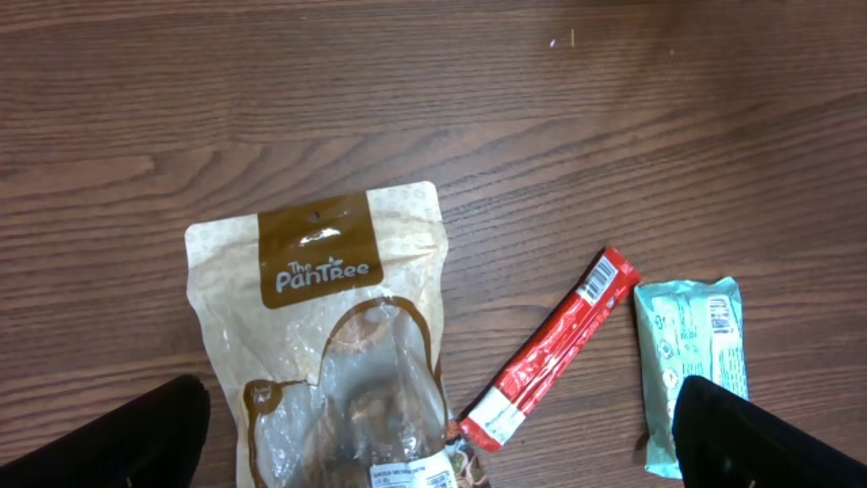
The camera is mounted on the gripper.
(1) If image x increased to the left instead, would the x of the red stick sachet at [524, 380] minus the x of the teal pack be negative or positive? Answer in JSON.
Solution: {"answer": "positive"}
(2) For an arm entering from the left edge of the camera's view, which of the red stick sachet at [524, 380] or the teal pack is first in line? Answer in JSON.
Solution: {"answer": "the red stick sachet"}
